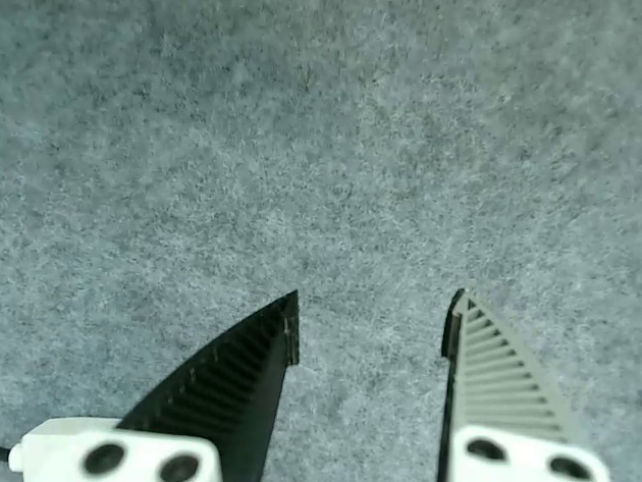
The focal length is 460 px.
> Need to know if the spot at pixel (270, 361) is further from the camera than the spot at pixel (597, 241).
No.
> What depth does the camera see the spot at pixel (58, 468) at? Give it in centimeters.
Roughly 6.9cm from the viewpoint.
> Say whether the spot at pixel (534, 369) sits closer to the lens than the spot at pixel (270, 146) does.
Yes.
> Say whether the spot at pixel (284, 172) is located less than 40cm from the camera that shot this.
Yes.
